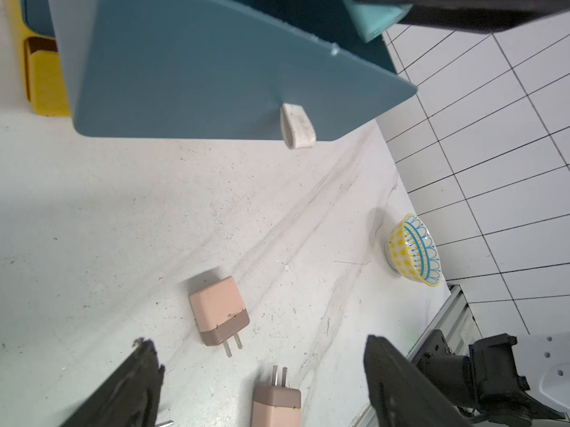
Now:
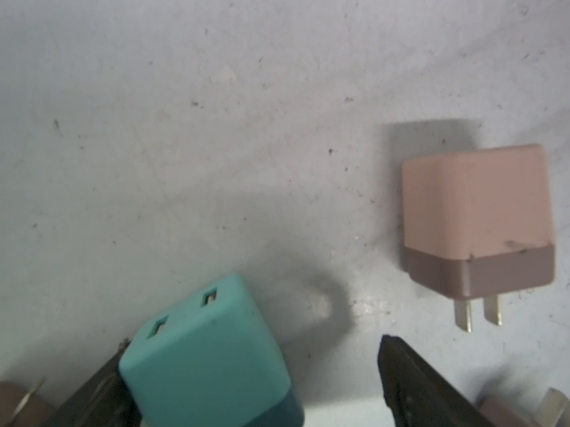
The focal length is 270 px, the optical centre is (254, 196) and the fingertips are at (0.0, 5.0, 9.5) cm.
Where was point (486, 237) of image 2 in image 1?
[220, 316]
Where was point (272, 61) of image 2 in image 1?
[121, 274]
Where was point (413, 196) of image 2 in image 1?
[196, 309]
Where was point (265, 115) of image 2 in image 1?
[122, 299]
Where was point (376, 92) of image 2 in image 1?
[171, 271]
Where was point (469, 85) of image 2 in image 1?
[208, 255]
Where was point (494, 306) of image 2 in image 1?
[239, 341]
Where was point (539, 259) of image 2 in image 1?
[241, 316]
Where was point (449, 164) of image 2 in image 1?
[202, 293]
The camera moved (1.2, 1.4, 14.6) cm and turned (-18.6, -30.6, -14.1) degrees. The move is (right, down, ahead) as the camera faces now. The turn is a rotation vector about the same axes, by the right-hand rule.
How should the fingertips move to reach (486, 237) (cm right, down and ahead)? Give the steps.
Match in image 1: (220, 316)
Lens distortion: small
Corrected for the turn = (220, 316) rotated by (18.6, 30.6, 14.1) degrees = (349, 231)
Shift in x = 349 − 486 = -137 px
Pixels from centre = 349 − 254 = 95 px
Depth = (focal length × move right − pixels from centre × move ahead) / shift = (270 × 1.2 − 95 × 14.6) / (-137) = (324 − 1387) / (-137) = -1063 / (-137) = 7.8 cm
Right of the camera = (x − centre x) × depth / focal length = (486 − 254) × 7.8 / 270 = 6.7 cm
Down from the camera = (y − centre y) × depth / focal length = (237 − 196) × 7.8 / 270 = 1.2 cm
From the fingertips = (right, down, depth) − fingertips = (6.7, 1.2, 7.8) − (0.0, 5.0, 9.5) = (6.7, -3.8, -1.7) cm
Between the fingers? no
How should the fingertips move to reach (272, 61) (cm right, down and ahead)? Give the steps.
Match in image 1: (121, 274)
Lens distortion: small, but non-square pixels can throw off triangulation
Depth ≈ 9.2 cm
Right of the camera ≈ 0.6 cm
Down from the camera ≈ -4.3 cm
From the fingertips = (right, down, depth) − fingertips = (0.6, -4.3, 9.2) − (0.0, 5.0, 9.5) = (0.6, -9.3, -0.3) cm
Between the fingers? no
